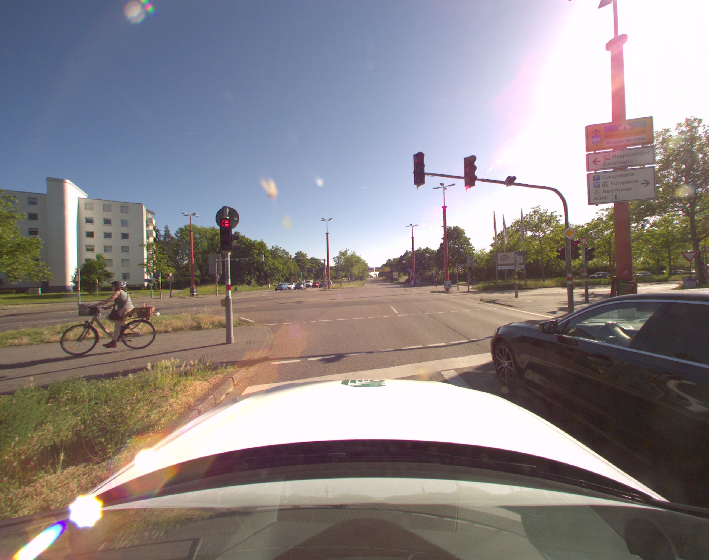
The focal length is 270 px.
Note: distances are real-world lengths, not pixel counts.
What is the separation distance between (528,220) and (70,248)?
77590 millimetres

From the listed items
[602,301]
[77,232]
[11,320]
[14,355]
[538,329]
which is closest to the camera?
[602,301]

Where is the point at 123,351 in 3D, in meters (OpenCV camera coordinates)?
(-5.70, 1.74, 6.40)

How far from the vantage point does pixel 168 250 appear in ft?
260

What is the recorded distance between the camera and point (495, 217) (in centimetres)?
3465

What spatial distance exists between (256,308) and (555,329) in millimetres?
14985

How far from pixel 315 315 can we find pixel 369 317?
2.48 m

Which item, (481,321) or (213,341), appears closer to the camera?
(213,341)

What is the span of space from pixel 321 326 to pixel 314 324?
0.69 metres

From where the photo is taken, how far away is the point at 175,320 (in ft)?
30.8

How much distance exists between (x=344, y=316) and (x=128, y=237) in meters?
66.0

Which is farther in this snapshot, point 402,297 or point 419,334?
point 402,297

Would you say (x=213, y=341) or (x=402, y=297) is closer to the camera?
(x=213, y=341)

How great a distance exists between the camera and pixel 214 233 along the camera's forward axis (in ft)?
257

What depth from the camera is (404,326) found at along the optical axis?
892 cm

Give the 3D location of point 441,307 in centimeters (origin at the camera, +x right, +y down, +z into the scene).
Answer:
(445, 155, 1432)

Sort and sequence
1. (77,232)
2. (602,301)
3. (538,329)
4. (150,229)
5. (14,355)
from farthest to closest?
1. (150,229)
2. (77,232)
3. (14,355)
4. (538,329)
5. (602,301)

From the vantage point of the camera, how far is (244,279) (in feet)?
208

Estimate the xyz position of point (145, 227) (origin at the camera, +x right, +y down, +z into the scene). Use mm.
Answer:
(-48851, -11448, 60506)

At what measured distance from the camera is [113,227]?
54.6 meters

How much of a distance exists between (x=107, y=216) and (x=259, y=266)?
101ft

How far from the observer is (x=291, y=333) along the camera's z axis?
8.12 m

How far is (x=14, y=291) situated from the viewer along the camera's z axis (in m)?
44.3
